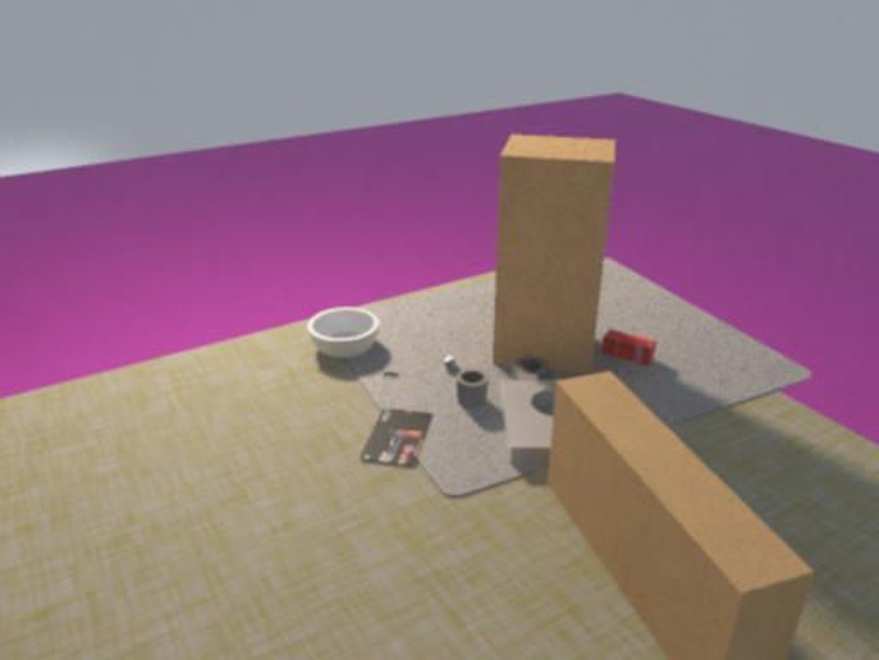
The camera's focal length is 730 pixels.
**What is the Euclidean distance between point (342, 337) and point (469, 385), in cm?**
21

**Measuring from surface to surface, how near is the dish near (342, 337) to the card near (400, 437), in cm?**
11

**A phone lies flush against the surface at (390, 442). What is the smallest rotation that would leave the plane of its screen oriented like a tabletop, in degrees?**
0

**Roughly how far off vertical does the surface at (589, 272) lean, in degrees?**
0

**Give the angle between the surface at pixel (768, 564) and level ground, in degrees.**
0

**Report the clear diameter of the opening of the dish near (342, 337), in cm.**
7

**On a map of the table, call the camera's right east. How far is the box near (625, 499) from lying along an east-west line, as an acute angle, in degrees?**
72

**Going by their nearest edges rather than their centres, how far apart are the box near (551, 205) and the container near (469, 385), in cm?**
6

